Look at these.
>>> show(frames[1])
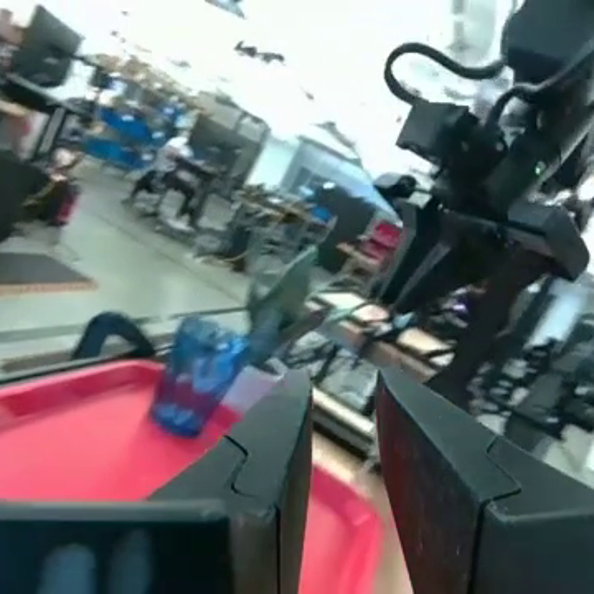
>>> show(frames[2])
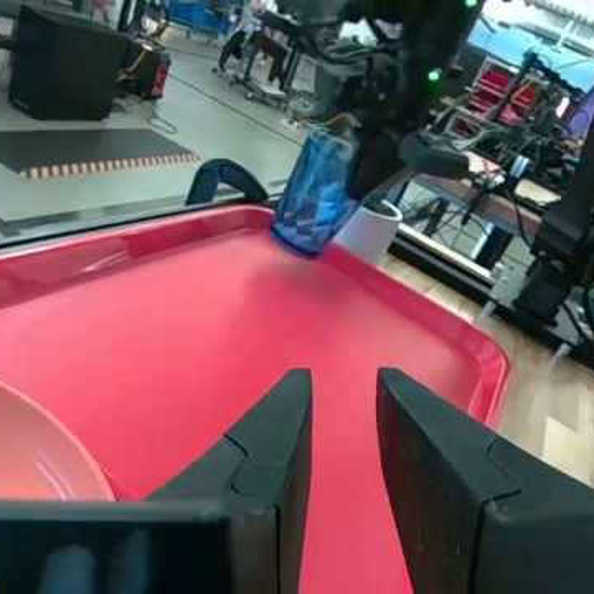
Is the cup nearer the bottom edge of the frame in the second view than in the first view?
no
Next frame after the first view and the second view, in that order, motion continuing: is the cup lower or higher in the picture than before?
higher
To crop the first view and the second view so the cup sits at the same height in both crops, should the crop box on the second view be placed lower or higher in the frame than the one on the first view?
higher
